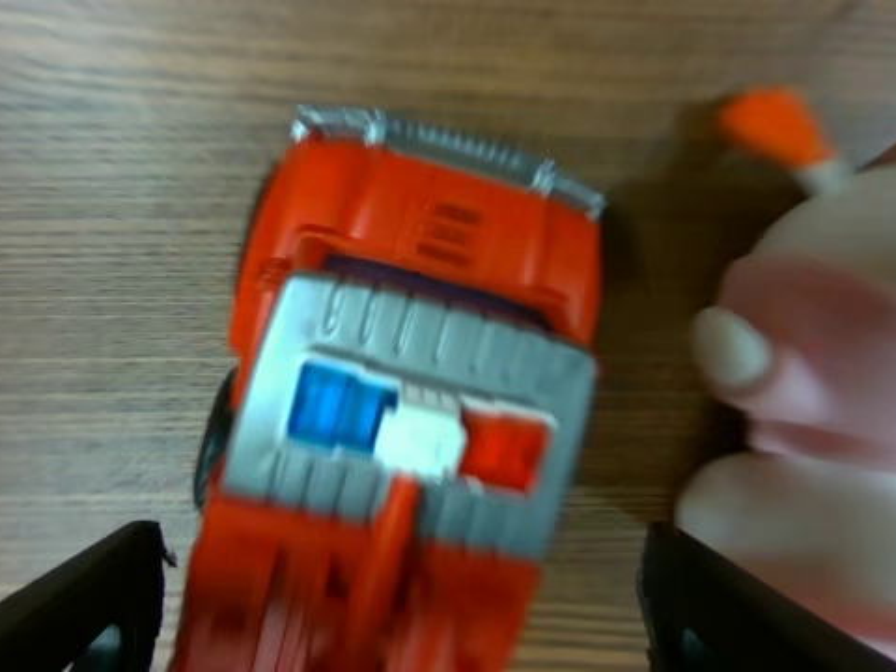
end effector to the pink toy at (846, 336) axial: 0.8 in
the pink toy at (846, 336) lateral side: Right
